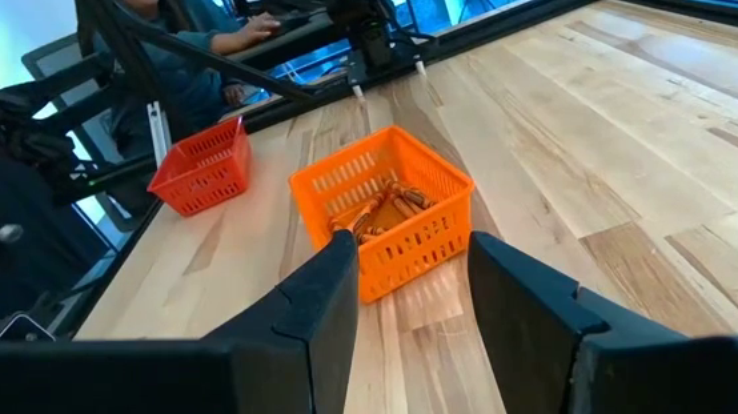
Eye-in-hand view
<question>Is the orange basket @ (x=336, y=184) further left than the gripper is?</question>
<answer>Yep</answer>
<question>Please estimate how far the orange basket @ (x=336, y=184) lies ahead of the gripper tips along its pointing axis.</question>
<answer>Approximately 281 millimeters</answer>
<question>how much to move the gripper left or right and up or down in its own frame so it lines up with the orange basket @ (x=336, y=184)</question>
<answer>Left by 51 millimeters, down by 95 millimeters</answer>
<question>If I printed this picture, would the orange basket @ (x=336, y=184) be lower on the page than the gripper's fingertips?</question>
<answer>Nope</answer>
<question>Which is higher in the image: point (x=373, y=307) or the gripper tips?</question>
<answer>The gripper tips</answer>
